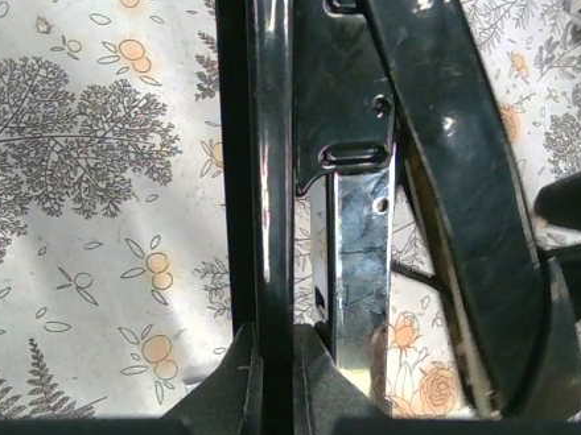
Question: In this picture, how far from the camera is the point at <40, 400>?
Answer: around 8.4 in

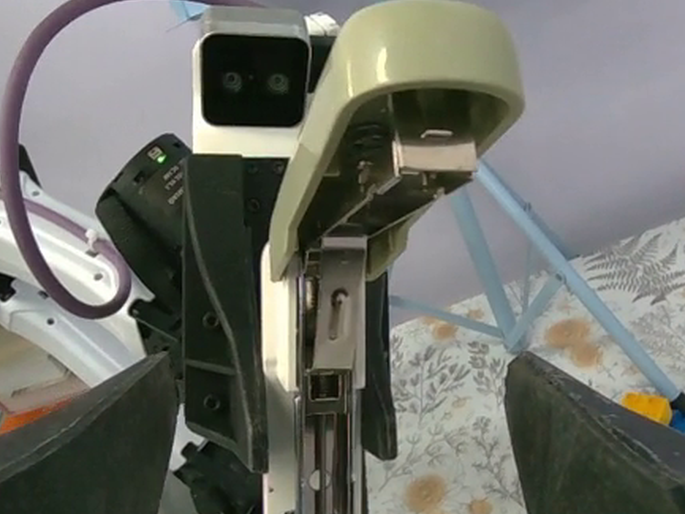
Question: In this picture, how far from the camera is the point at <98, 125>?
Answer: around 29.0 in

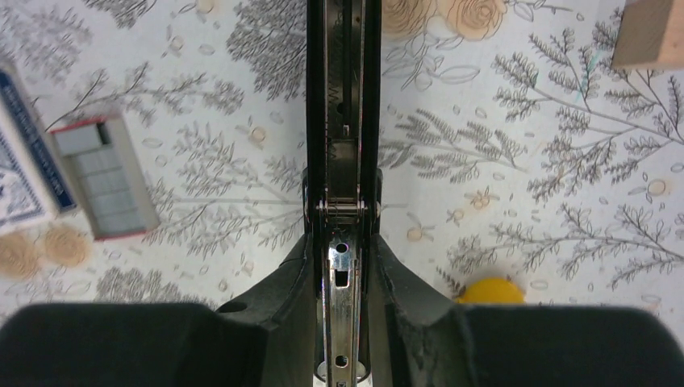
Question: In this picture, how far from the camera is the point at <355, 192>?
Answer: around 4.8 in

